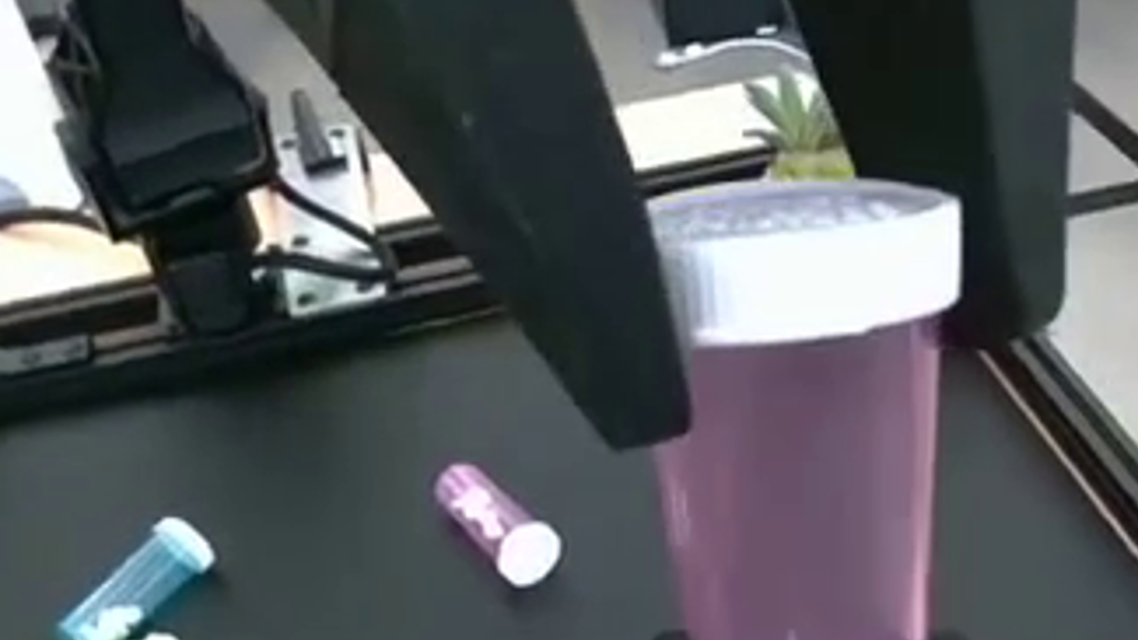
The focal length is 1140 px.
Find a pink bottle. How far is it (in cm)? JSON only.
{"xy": [800, 547], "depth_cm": 8.4}
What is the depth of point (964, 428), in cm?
53.2
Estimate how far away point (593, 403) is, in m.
0.077
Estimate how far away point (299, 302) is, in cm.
57.7
